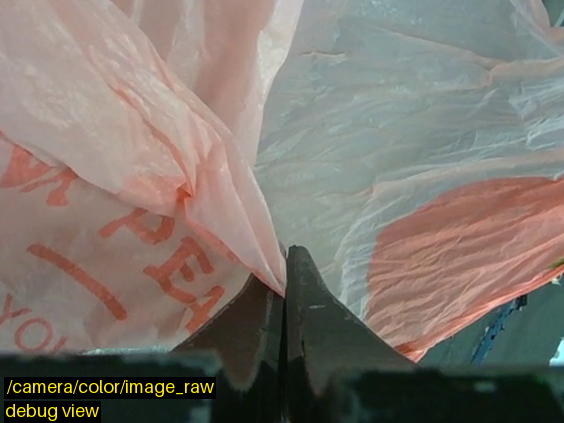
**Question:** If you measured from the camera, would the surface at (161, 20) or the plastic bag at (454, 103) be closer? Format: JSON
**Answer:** {"answer": "surface at (161, 20)"}

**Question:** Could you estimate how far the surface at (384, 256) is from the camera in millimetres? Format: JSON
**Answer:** {"answer_mm": 219}

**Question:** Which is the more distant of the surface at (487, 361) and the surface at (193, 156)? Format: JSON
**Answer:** {"answer": "surface at (487, 361)"}

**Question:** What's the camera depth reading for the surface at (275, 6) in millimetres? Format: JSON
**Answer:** {"answer_mm": 153}

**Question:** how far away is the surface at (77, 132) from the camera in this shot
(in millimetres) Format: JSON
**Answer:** {"answer_mm": 154}

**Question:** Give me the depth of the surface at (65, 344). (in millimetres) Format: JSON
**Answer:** {"answer_mm": 170}

